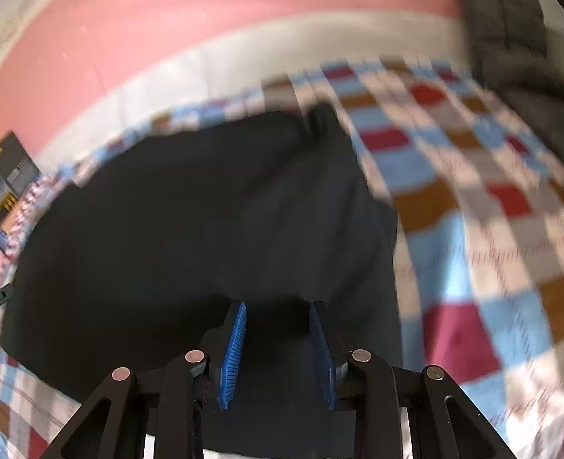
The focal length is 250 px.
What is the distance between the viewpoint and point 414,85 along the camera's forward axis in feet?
1.405

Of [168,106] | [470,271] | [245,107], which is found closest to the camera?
[470,271]

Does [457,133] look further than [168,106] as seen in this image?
No

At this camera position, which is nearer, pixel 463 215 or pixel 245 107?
pixel 463 215

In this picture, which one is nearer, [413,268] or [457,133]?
[413,268]

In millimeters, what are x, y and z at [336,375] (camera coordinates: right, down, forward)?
(18, 46, 69)

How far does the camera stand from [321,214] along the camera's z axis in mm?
163

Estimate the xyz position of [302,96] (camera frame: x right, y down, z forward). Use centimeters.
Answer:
(4.4, -28.5, 48.2)

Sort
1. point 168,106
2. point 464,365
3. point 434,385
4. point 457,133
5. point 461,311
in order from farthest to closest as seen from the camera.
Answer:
1. point 168,106
2. point 457,133
3. point 461,311
4. point 464,365
5. point 434,385

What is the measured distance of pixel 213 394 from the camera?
6.2 cm

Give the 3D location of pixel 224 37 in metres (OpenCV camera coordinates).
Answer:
(-0.131, -0.460, 0.459)

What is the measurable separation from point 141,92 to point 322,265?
0.683m

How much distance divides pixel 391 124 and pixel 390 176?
0.459 feet

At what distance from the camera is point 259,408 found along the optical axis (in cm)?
11.5

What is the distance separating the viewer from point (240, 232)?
15.8cm

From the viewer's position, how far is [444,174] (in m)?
0.254

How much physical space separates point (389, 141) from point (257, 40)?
40.4 centimetres

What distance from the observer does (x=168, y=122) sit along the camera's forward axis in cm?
53.3

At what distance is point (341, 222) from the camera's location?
161 mm

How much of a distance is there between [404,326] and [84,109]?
2.962 ft

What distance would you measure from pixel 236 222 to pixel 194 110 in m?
0.514

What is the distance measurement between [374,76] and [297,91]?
0.598 feet

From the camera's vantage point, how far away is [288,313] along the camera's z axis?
137 mm
